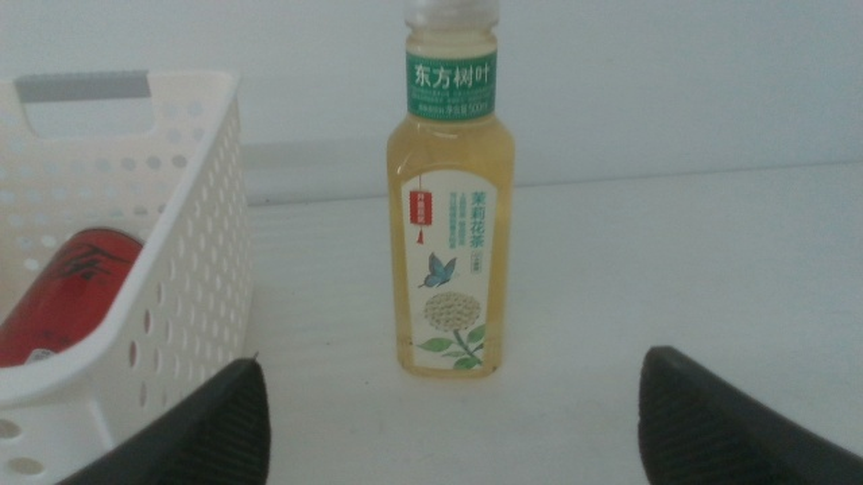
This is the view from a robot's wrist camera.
from the fingertips, is the bottle at x=451, y=147 under 70 mm away

no

Is the tool tip left of the red can at x=61, y=309?

no

Would the hand remain short of the red can at x=61, y=309 following a 74 mm forward move along its axis?

yes

